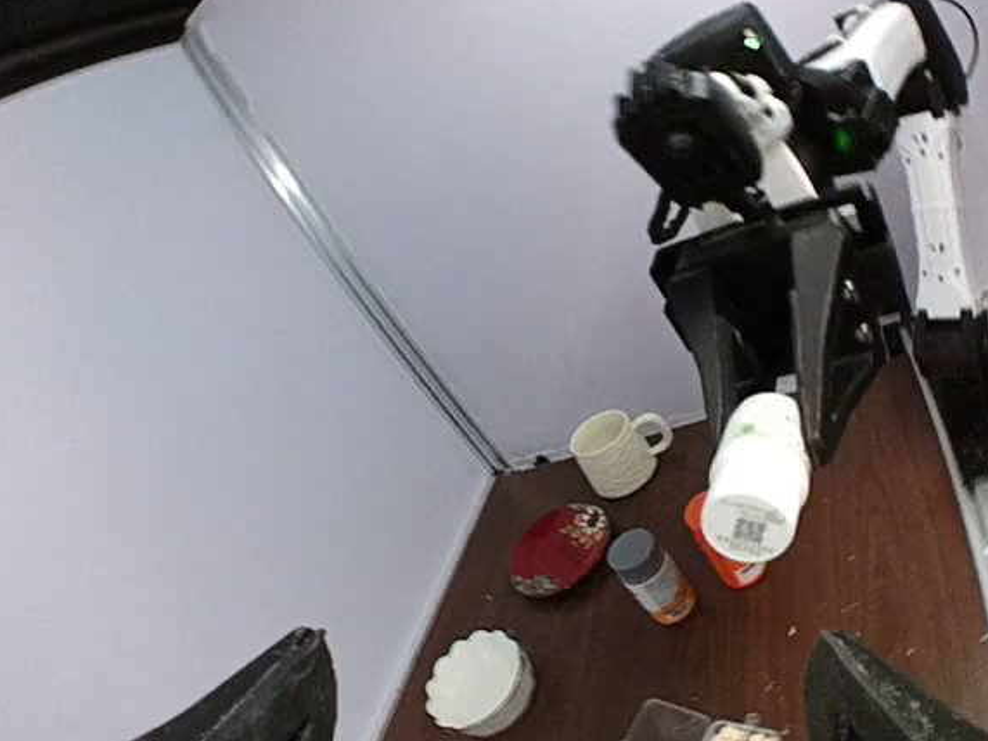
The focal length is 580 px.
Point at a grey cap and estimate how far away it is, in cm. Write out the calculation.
Location: (637, 556)
Edge pixels: (617, 574), (653, 539)
Size in the image = √((653 - 617)² + (574 - 539)²) = 50 px
Real size ≈ 4.8 cm
Depth = focal length · real size / size in the image = 580 · 4.8 / 50 = 55.7 cm
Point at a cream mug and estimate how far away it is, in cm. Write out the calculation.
Location: (609, 447)
Edge pixels: (583, 472), (664, 423)
Size in the image = √((664 - 583)² + (472 - 423)²) = 95 px
Real size ≈ 13.0 cm
Depth = focal length · real size / size in the image = 580 · 13.0 / 95 = 79.4 cm
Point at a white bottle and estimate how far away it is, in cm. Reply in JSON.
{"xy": [760, 475], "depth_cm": 14.3}
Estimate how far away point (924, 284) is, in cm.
48.3
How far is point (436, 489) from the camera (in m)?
0.945
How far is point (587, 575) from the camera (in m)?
0.704
